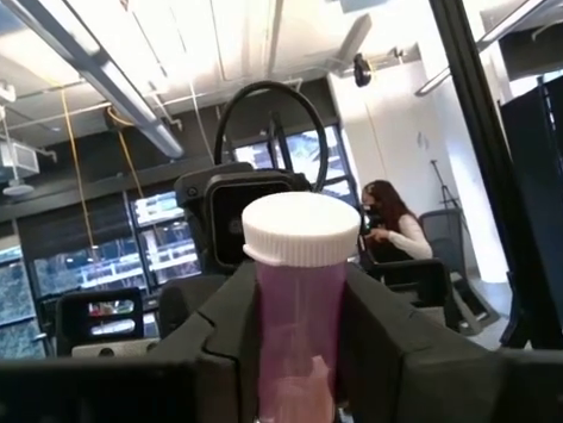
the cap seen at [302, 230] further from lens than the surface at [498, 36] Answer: no
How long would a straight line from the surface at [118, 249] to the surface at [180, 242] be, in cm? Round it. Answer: about 76 cm
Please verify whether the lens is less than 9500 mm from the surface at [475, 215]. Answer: yes
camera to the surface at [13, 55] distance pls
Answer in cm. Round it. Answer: about 303 cm
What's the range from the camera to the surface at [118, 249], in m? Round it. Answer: about 4.61 m
